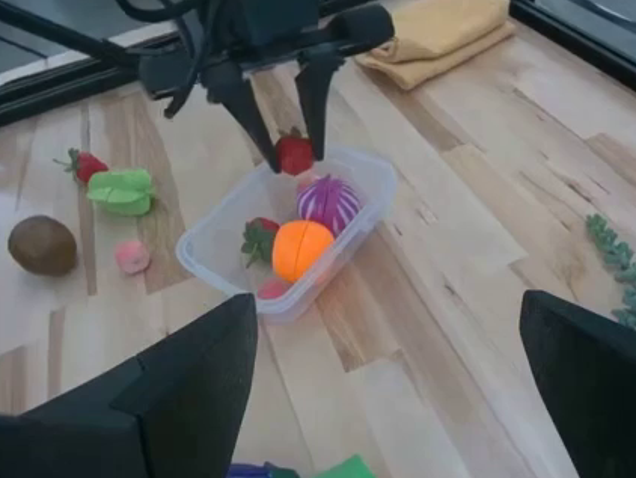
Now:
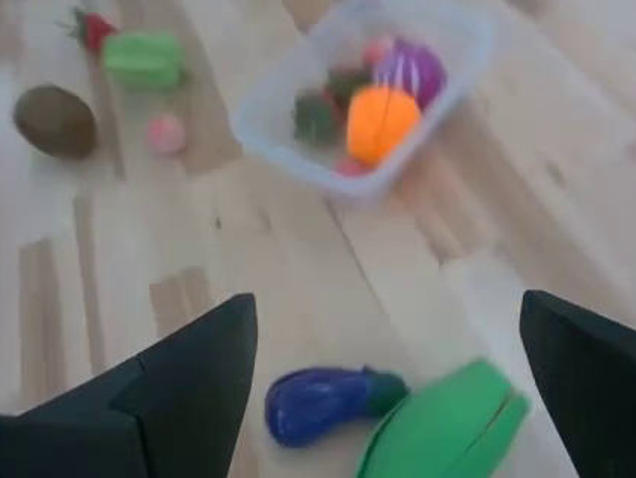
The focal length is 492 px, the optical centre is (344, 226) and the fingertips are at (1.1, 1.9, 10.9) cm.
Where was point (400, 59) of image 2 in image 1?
[322, 194]
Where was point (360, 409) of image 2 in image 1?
out of view
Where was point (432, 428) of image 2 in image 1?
out of view
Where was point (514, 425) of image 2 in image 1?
out of view
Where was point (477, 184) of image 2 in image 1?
[383, 300]
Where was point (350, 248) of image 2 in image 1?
[273, 356]
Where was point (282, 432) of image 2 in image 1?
out of view
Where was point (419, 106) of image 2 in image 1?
[336, 234]
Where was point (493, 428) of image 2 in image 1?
out of view
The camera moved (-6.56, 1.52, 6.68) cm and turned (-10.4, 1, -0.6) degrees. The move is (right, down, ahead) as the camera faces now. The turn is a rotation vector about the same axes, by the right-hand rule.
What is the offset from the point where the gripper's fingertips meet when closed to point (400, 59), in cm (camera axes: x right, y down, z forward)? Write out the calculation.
Same point in image 1: (322, 194)
Lens distortion: small
Without the rotation = (322, 194) rotated by (10.4, -1, 0.6) degrees = (313, 102)
Disparity in x = 313 - 400 = -87 px
Pixels from centre = 313 - 344 = -31 px
Depth = (focal length * move right - pixels from centre * move ahead) / disparity = (492 * (-6.56) - (-31) * 6.68) / (-87) = (-3227.52 - (-207.08)) / (-87) = -3020.44 / (-87) = 34.7 cm
Right of the camera = (x - centre x) * depth / focal length = (400 - 344) * 34.7 / 492 = 3.9 cm
Down from the camera = (y - centre y) * depth / focal length = (59 - 226) * 34.7 / 492 = -11.8 cm
From the fingertips = (right, down, depth) - fingertips = (3.9, -11.8, 34.7) - (1.1, 1.9, 10.9) = (2.8, -13.7, 23.8) cm
Between the fingers? no
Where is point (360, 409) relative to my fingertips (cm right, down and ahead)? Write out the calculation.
Same point in image 1: out of view, so can't triangulate
Depth by eye ~ 24.6 cm
Right of the camera = (x - centre x) * depth / focal length = (360 - 344) * 24.6 / 492 = 0.8 cm
Down from the camera = (y - centre y) * depth / focal length = (409 - 226) * 24.6 / 492 = 9.2 cm
From the fingertips = (right, down, depth) - fingertips = (0.8, 9.2, 24.6) - (1.1, 1.9, 10.9) = (-0.3, 7.3, 13.7) cm
Between the fingers? no
